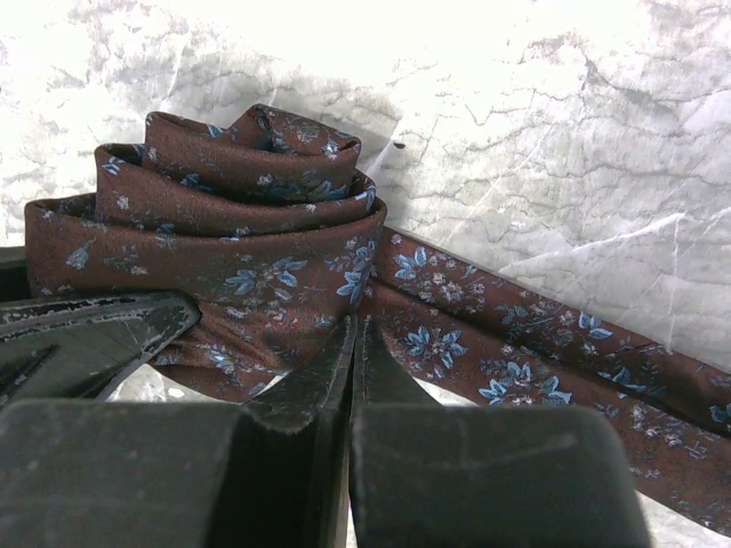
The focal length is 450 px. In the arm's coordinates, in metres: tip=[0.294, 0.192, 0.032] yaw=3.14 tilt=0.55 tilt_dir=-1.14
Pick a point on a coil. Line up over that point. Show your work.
Coil: at (229, 217)
Going straight down, the gripper lands at: (374, 301)
Gap right in the image ~ -0.022 m
Gap up in the image ~ 0.044 m
Image right, in the arm's axes = (cos(yaw), sin(yaw)) = (cos(3.14), sin(3.14)) = (-1.000, 0.002)
Image up, in the arm's axes = (-sin(yaw), cos(yaw)) = (-0.002, -1.000)
Move = gap right * image right + gap up * image up = -0.022 * (-1.000, 0.002) + 0.044 * (-0.002, -1.000) = (0.022, -0.044) m
New position = tip + move = (0.294, 0.192) + (0.022, -0.044) = (0.316, 0.148) m
Length of the move = sqrt(0.022**2 + (-0.044)**2) = 0.049 m
Already lined up (within 0.02 m)? 0.049 >= 0.02, so no
